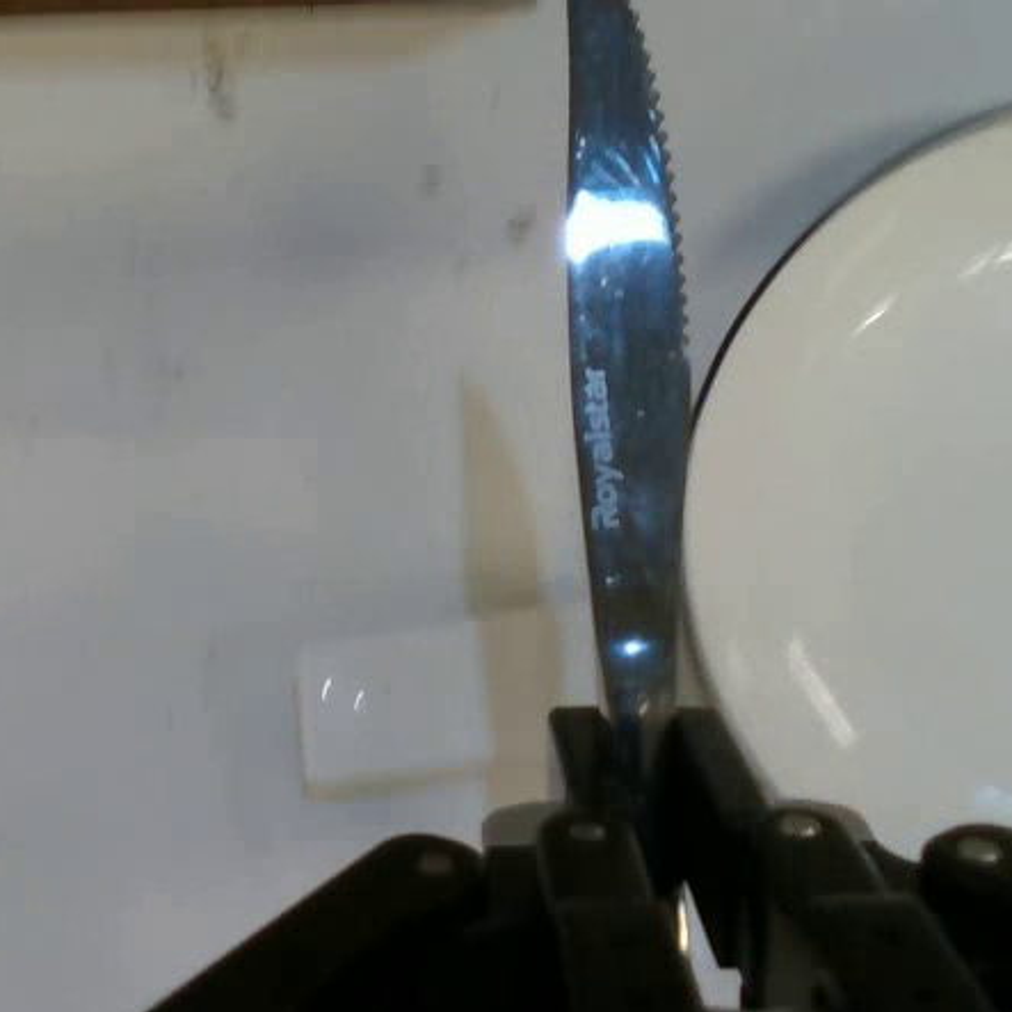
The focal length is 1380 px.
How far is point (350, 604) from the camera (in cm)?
32.5
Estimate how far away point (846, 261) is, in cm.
29.8
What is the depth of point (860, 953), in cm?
10.6
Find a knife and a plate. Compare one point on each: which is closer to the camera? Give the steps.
Knife: pixel (620, 389), depth ≈ 17.1 cm
Plate: pixel (917, 526), depth ≈ 29.7 cm
Compare the depths: 17.1 < 29.7
Answer: knife
